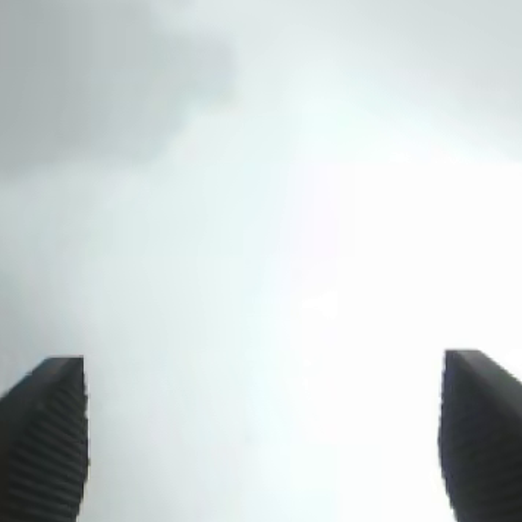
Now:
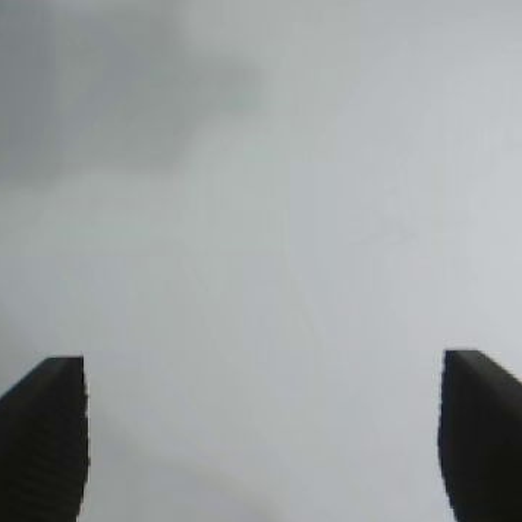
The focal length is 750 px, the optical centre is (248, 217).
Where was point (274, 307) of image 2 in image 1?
out of view
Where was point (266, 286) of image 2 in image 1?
out of view
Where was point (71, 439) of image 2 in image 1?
on the gripper
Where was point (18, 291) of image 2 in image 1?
hidden
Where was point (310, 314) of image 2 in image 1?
out of view
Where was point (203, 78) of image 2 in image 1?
out of view
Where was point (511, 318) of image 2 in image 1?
out of view
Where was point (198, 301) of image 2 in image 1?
out of view
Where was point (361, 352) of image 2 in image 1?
out of view
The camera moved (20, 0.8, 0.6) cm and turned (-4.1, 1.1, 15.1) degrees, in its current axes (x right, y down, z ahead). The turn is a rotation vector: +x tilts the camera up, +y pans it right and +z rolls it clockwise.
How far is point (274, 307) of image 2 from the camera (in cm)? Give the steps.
In image 1: out of view, so can't triangulate
Depth by eye ≈ 29.6 cm
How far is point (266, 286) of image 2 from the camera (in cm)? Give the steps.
In image 1: out of view, so can't triangulate
Depth by eye ≈ 29.4 cm
